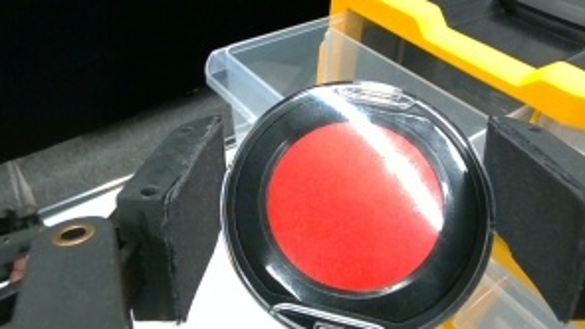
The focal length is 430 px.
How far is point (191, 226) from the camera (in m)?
0.08
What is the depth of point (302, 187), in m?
0.08
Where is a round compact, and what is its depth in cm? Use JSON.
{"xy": [357, 213], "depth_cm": 7.9}
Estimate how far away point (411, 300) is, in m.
0.07
